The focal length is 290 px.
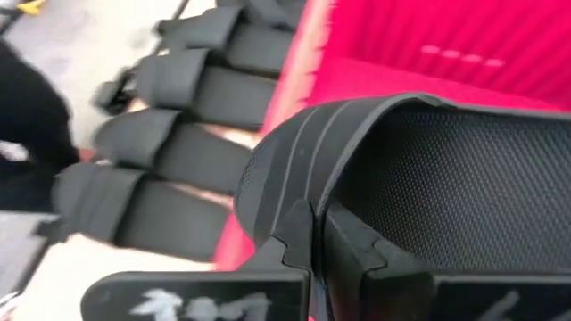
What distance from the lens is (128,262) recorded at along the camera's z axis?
421mm

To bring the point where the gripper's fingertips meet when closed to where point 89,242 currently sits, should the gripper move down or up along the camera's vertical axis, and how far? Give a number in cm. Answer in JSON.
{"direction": "down", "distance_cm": 10.3}

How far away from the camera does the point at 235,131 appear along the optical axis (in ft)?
1.613

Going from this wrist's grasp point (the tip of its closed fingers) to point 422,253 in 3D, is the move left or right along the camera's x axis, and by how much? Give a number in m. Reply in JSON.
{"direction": "right", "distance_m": 0.052}

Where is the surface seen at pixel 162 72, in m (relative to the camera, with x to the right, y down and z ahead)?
(-0.212, -0.156, 0.492)

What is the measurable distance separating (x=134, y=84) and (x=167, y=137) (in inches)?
5.65

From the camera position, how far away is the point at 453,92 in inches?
16.43

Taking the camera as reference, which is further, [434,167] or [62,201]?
[62,201]

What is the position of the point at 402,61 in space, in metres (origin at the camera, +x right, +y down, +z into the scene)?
(0.170, -0.148, 0.417)

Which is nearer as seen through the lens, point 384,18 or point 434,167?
point 434,167

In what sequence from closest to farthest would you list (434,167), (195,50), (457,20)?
(434,167) < (457,20) < (195,50)

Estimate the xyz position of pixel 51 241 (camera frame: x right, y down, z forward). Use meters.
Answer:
(-0.354, 0.117, 0.429)

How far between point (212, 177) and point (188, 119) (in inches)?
4.61

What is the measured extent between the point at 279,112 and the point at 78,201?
34.4cm

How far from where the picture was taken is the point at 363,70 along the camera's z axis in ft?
1.423

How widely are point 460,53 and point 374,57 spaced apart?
112 mm

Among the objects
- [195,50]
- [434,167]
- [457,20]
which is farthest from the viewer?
[195,50]

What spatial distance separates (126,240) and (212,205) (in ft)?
0.429

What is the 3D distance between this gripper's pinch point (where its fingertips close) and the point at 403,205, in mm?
49

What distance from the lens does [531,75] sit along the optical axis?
0.375 m

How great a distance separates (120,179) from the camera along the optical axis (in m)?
0.418

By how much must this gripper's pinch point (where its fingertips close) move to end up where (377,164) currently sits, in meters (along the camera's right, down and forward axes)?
(0.033, -0.018, 0.027)

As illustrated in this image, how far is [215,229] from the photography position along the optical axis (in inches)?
16.91

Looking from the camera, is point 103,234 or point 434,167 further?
point 103,234

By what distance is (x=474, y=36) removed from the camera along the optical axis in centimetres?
35.1

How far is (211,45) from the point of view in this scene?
49.6 centimetres

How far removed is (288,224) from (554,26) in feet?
1.364
